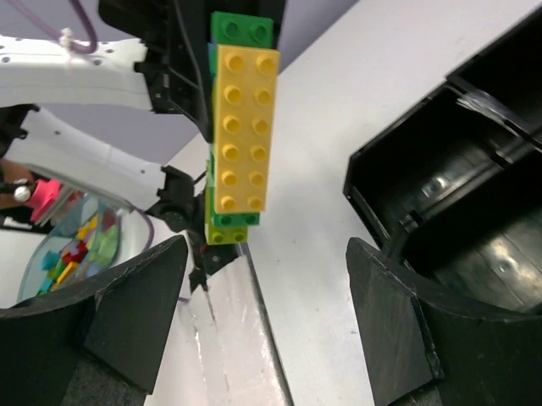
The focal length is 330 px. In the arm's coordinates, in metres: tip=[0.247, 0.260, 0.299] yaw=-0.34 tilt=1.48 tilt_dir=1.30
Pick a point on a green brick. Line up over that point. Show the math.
Green brick: at (240, 30)
Where the gripper would land: (434, 341)
Error right in the picture ≈ 0.008 m (as if seen from straight overhead; perspective puts the point's pixel left of the landing spot)
Error up in the picture ≈ 0.110 m
Picture right, in the arm's axes = (cos(yaw), sin(yaw)) = (cos(-0.34), sin(-0.34)) = (0.943, -0.333)
Picture up, in the arm's axes = (-sin(yaw), cos(yaw)) = (0.333, 0.943)
Move = error right · picture right + error up · picture up = 0.008 · (0.943, -0.333) + 0.110 · (0.333, 0.943) = (0.044, 0.101) m
Target = tip + move = (0.247, 0.260) + (0.044, 0.101) = (0.291, 0.361) m
Length of the move = √(0.044² + 0.101²) = 0.110 m
Lined up before the move (within 0.02 m)? 0.110 ≥ 0.02, so no
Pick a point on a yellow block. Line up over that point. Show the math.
Yellow block: at (247, 72)
Where the gripper would land: (434, 341)
Error right in the picture ≈ 0.008 m (as if seen from straight overhead; perspective puts the point's pixel left of the landing spot)
Error up in the picture ≈ 0.083 m
Picture right, in the arm's axes = (cos(yaw), sin(yaw)) = (cos(-0.34), sin(-0.34)) = (0.943, -0.333)
Picture up, in the arm's axes = (-sin(yaw), cos(yaw)) = (0.333, 0.943)
Move = error right · picture right + error up · picture up = 0.008 · (0.943, -0.333) + 0.083 · (0.333, 0.943) = (0.035, 0.076) m
Target = tip + move = (0.247, 0.260) + (0.035, 0.076) = (0.282, 0.336) m
Length of the move = √(0.035² + 0.076²) = 0.084 m
Lined up before the move (within 0.02 m)? 0.084 ≥ 0.02, so no
